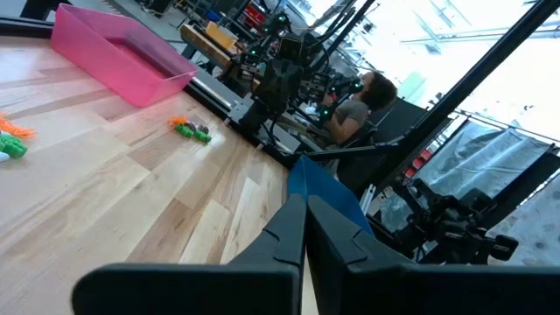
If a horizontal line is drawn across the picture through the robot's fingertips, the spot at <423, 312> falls below it.
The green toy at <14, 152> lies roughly 30.0 cm from the fingertips.
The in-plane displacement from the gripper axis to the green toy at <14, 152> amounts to 25.9 cm left and 2.7 cm down.
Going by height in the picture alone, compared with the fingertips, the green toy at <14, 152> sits higher.
